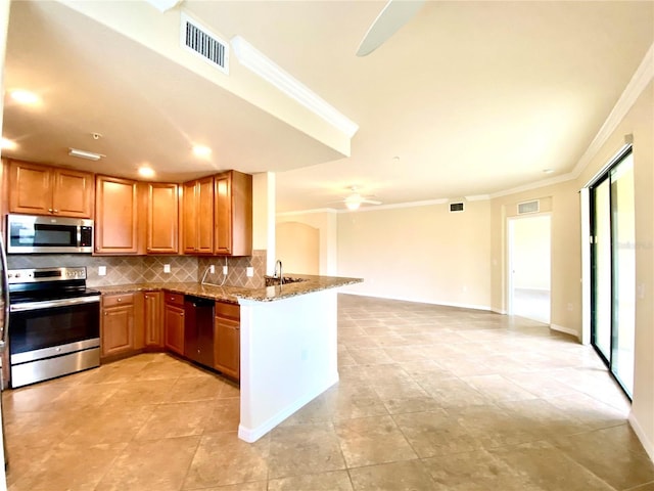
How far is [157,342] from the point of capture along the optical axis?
378 cm

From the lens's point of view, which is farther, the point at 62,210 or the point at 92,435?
the point at 62,210

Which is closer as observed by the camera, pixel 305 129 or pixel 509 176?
pixel 305 129

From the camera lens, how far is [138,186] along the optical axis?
156 inches

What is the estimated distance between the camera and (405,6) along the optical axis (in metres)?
1.15

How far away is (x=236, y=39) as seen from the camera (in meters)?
1.71

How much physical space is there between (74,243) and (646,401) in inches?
219

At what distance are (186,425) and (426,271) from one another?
6.27m

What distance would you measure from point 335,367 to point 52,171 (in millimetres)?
3827

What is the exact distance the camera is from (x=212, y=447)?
80.4 inches

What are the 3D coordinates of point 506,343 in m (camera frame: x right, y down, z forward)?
(2.66, 1.45, 4.30)

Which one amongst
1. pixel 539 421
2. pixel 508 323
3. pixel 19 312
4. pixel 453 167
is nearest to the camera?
pixel 539 421

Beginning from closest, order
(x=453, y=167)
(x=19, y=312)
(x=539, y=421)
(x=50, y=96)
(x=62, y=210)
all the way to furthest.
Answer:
1. (x=50, y=96)
2. (x=539, y=421)
3. (x=19, y=312)
4. (x=62, y=210)
5. (x=453, y=167)

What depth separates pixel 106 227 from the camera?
3680mm

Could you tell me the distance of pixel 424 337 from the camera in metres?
4.59

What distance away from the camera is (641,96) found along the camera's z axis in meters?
2.14

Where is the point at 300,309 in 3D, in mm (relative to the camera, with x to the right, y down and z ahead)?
(-235, 576, 2619)

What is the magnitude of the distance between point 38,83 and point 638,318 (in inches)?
174

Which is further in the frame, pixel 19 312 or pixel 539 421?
pixel 19 312

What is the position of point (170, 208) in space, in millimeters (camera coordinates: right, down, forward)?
(-2216, -527, 4105)

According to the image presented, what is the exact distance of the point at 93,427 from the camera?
7.39 feet

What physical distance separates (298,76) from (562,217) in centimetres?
502

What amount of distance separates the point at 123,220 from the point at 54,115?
78.1 inches
